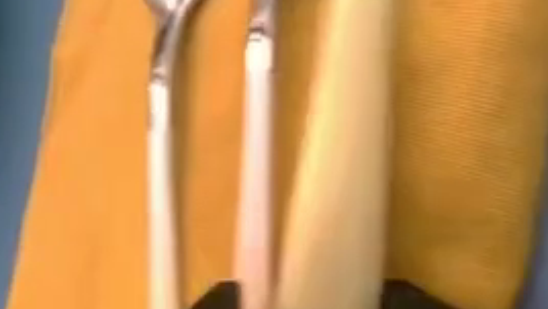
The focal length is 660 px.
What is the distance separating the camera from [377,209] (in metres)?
0.093

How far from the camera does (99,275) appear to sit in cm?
12.6

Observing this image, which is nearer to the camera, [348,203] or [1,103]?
[348,203]

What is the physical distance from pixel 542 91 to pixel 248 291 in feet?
0.161

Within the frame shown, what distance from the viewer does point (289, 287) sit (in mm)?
92

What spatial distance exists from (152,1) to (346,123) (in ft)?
0.175

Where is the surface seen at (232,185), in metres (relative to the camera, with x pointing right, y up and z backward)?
(-0.007, -0.005, -0.111)

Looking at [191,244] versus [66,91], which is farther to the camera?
[66,91]

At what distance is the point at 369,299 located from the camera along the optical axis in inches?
3.60

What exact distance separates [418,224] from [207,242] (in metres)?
0.037

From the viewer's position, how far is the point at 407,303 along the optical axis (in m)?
0.092

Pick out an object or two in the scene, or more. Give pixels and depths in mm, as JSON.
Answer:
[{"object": "cream-handled knife", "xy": [326, 271], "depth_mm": 91}]

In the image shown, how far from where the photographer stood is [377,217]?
0.093 meters

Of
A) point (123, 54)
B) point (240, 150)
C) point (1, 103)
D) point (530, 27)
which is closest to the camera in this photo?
point (530, 27)

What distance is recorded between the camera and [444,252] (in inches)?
3.65

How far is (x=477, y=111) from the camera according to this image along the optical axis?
9.1cm

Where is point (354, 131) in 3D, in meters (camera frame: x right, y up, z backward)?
(0.011, 0.003, -0.093)

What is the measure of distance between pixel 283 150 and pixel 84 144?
5.2cm
